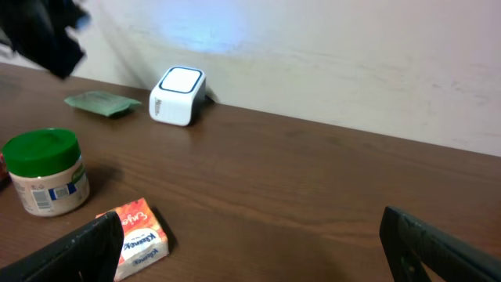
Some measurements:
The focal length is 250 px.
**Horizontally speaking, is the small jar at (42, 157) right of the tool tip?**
No

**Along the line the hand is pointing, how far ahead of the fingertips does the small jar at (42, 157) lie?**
Roughly 147 millimetres

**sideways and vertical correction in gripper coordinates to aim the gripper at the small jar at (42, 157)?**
Left by 206 millimetres; down by 48 millimetres

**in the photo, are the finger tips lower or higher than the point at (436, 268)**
Higher

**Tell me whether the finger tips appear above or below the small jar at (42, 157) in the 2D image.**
Below

